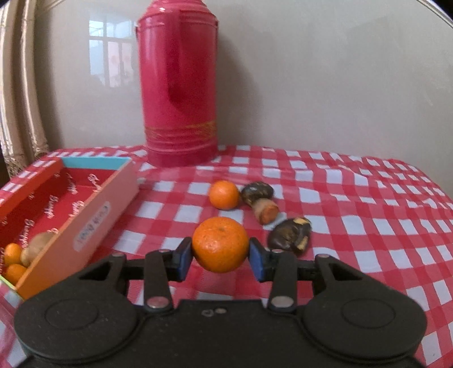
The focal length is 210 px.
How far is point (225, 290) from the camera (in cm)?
17.9
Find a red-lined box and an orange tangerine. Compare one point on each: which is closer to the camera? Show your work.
Red-lined box: at (93, 204), depth ≈ 20.4 cm
Orange tangerine: at (220, 243), depth ≈ 11.8 cm
Depths: 11.8 < 20.4
Closer: orange tangerine
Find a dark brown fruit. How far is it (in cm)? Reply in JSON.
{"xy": [290, 233], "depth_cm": 20.6}
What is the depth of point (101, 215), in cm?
22.1
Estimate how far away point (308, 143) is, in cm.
48.1
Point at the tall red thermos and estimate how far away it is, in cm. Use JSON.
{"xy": [180, 85], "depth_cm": 30.1}
